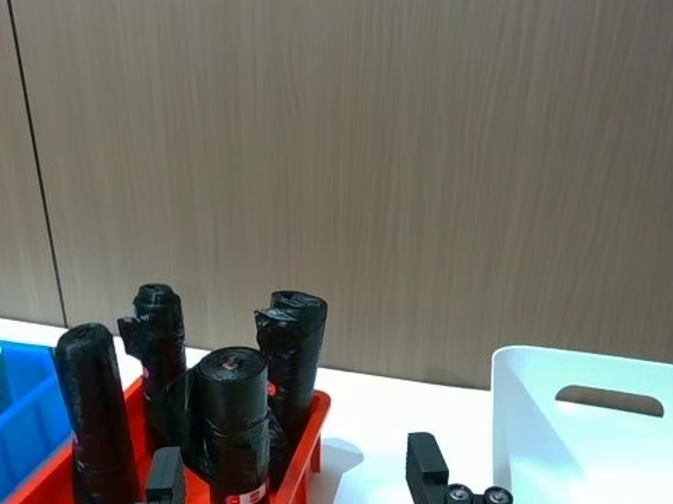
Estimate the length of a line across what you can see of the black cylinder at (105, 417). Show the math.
Real size ≈ 3.6 cm
Opposite edges: (71, 423), (125, 415)
Size in the image = √((125 − 71)² + (423 − 415)²) = 55 px
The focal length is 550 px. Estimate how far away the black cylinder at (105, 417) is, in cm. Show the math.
Depth = focal length × real size ÷ size in the image = 550 × 3.6 ÷ 55 = 36.0 cm
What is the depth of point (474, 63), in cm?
49.4
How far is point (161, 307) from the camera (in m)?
0.448
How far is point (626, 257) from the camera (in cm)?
51.2
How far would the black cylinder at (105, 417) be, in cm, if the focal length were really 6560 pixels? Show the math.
Depth = focal length × real size ÷ size in the image = 6560 × 3.6 ÷ 55 = 429.4 cm
